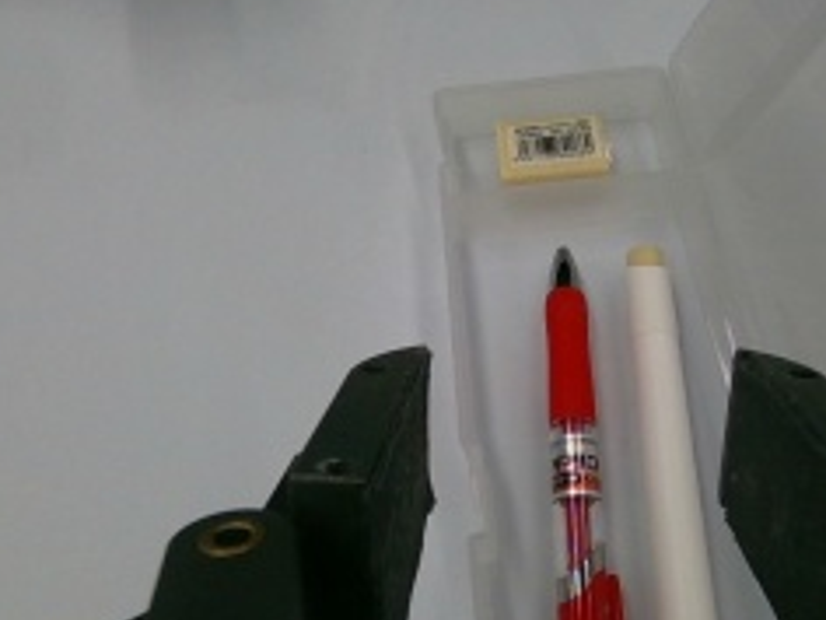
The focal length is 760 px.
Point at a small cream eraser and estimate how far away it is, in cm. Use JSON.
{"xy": [551, 148], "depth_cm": 22.5}
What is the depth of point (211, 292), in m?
0.222
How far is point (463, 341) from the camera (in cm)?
21.1
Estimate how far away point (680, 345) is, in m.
0.207
